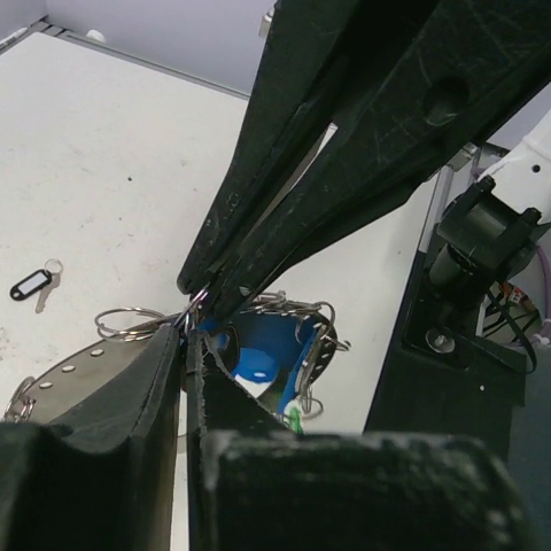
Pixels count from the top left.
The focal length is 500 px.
measured fingertip distance to the silver key at <52, 266> (cm) ... 43.4
